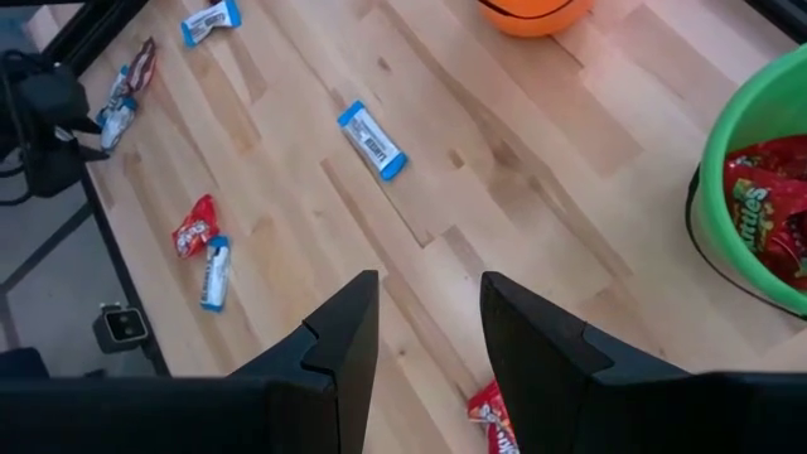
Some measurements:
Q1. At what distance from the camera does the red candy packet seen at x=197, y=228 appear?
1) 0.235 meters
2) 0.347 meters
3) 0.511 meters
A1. 3

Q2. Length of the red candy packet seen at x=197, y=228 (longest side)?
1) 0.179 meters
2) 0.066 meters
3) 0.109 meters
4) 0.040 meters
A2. 2

